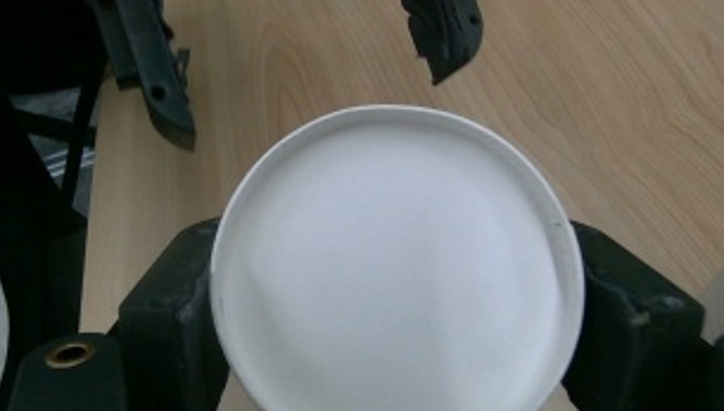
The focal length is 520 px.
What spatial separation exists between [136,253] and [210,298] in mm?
216

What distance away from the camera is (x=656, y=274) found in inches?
3.08

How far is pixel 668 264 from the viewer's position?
0.213m

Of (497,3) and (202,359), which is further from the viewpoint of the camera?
(497,3)

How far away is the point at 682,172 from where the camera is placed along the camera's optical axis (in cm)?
23.7

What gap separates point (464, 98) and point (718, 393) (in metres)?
0.239

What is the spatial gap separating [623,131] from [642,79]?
3.9cm

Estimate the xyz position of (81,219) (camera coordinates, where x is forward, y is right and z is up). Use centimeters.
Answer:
(38.6, -21.5, -1.1)

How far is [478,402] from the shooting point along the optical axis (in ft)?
0.239

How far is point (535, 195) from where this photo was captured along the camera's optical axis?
0.082 meters

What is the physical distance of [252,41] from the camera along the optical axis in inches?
14.02

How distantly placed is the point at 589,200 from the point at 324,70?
0.572 feet

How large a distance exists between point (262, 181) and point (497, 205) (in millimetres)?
38

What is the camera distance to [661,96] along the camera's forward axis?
0.866ft

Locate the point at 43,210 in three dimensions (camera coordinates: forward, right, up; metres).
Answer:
(0.365, -0.231, -0.003)

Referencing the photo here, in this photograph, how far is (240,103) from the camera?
0.321 meters

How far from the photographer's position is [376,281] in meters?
0.079

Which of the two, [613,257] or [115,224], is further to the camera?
[115,224]

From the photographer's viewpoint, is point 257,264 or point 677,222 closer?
point 257,264

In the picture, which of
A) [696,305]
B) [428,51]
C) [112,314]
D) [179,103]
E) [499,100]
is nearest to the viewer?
[696,305]

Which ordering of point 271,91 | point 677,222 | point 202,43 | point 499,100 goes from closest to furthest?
point 677,222
point 499,100
point 271,91
point 202,43

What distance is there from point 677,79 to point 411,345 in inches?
10.23

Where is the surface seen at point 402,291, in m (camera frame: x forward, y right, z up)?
(0.079, 0.006, -0.013)
